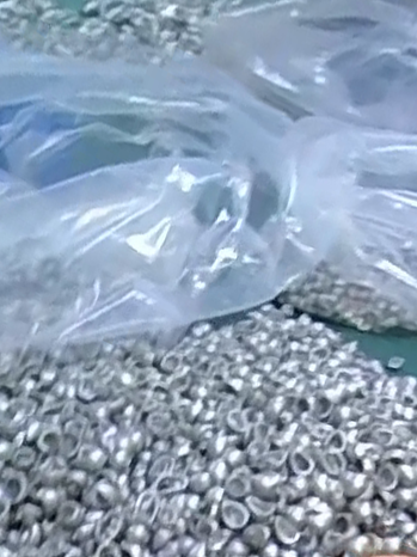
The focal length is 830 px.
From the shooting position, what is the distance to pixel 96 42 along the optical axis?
3.293ft

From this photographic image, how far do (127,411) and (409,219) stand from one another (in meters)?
0.23

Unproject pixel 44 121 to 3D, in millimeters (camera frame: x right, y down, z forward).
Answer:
(-112, -104, 580)

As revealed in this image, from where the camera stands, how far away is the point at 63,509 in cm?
32.3

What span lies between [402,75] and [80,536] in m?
0.53

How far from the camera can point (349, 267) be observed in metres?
0.56

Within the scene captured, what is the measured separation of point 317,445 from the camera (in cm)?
38.6

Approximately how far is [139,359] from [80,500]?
0.12 metres

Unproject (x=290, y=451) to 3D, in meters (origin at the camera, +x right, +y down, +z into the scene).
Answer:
(0.038, 0.079, 0.372)

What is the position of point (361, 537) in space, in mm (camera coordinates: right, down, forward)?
(66, 111, 349)

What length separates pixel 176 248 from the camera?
445mm

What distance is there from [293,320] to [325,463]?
174 mm

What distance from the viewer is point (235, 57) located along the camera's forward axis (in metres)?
0.72

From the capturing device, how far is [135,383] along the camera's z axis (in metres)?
0.41

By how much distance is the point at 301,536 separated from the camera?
33.7 cm

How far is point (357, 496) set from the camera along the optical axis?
1.206 feet

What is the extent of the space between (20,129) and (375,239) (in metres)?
0.25
